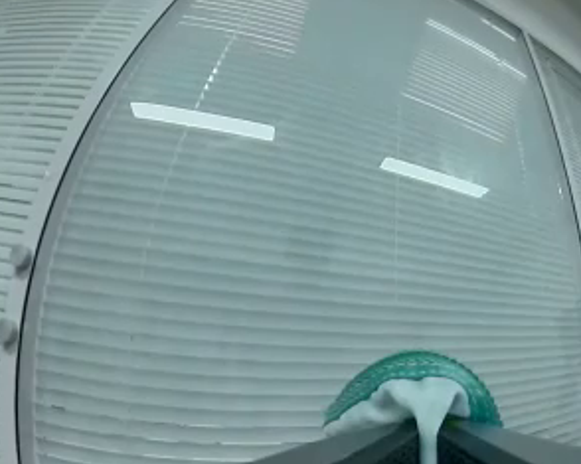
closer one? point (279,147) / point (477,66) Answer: point (279,147)
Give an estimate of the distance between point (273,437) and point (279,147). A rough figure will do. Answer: ~43 cm
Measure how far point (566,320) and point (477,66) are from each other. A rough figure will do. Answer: ~74 cm
